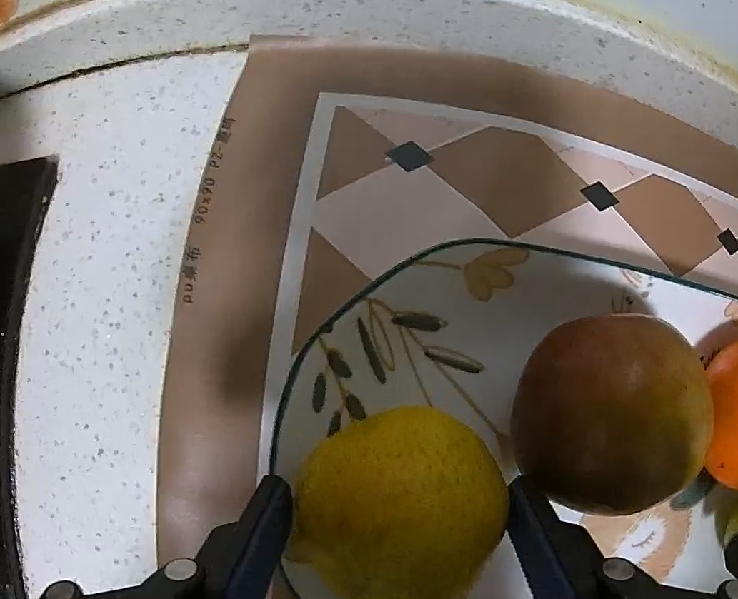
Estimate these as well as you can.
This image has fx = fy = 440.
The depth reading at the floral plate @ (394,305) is 14 cm.
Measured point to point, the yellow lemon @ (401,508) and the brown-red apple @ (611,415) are 6 cm apart.
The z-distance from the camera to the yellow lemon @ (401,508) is 9 cm.
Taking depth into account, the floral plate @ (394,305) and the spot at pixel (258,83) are 12 cm apart.
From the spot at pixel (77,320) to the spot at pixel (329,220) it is 12 cm.
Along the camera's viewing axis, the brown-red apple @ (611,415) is 9 cm out.
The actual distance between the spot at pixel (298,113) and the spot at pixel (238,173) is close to 4 cm.
